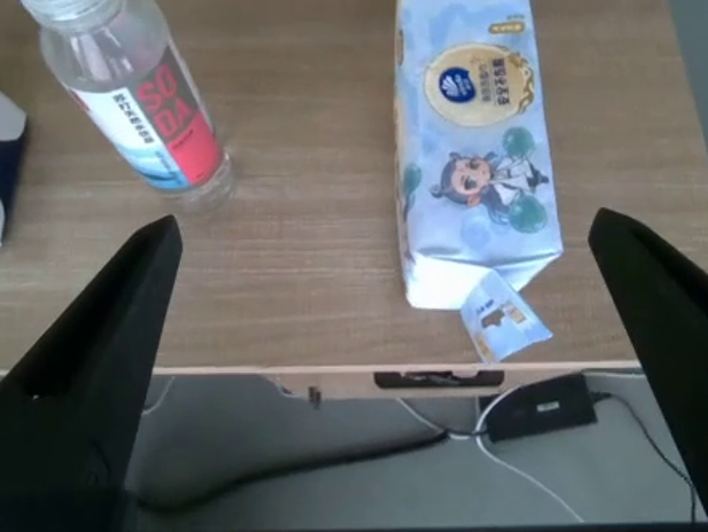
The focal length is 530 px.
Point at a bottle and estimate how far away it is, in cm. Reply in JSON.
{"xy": [113, 60], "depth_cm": 23.8}
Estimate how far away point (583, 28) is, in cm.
44.6
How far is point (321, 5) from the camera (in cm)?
45.1
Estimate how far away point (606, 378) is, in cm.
114.8
